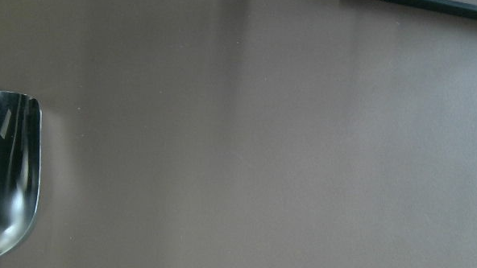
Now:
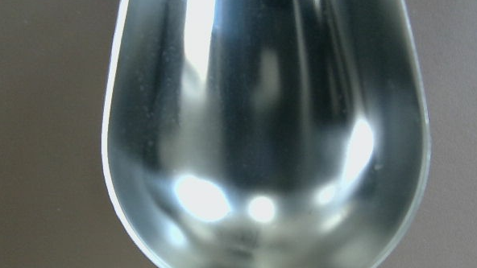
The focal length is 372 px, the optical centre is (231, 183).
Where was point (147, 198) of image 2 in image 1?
out of view
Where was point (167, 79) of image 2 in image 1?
out of view
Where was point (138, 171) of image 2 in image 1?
out of view
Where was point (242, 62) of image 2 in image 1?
out of view
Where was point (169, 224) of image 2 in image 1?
out of view
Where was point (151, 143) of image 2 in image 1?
out of view
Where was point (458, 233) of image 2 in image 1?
[94, 265]
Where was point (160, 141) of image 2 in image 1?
out of view
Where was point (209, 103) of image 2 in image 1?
out of view
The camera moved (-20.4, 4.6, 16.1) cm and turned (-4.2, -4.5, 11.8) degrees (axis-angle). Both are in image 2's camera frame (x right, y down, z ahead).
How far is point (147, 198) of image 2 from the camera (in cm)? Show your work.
Same point in image 1: out of view, so can't triangulate
Depth by eye ≈ 10.2 cm
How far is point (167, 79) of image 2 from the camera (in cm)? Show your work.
Same point in image 1: out of view, so can't triangulate
Depth by eye ≈ 10.1 cm
